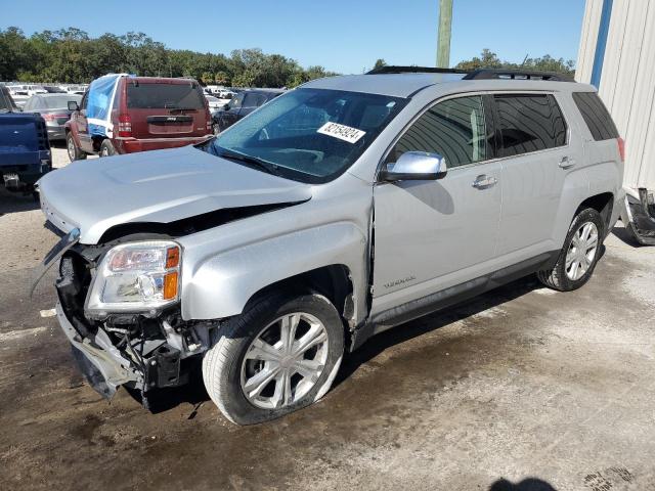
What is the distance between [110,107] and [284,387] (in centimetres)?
837

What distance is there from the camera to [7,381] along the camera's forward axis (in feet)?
11.4

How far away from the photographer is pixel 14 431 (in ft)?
9.80

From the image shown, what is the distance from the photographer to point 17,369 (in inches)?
142

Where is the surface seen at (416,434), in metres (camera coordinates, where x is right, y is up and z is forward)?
(0.48, -1.03, 3.02)

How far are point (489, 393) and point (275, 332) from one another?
57.3 inches

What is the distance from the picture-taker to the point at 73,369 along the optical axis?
3623 mm

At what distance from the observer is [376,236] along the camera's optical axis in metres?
3.14

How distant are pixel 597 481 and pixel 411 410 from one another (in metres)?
1.00

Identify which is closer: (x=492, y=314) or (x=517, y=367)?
(x=517, y=367)

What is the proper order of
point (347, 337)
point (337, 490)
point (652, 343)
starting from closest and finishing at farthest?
1. point (337, 490)
2. point (347, 337)
3. point (652, 343)

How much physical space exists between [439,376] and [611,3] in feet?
25.7

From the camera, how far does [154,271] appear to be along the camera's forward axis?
2506 millimetres

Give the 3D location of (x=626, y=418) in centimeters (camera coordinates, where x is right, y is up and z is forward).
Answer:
(174, -101, 321)

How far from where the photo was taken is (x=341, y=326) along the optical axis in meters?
3.14

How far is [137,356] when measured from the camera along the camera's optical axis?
2.62 meters

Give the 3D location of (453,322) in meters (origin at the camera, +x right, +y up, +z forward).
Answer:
(1.03, -0.63, 4.50)

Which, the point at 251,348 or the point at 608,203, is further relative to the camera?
the point at 608,203

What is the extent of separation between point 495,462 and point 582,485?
406 mm

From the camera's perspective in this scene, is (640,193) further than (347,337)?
Yes

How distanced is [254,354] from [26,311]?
268 cm

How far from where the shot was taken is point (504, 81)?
409 cm

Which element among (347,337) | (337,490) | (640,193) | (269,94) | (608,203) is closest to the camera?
(337,490)
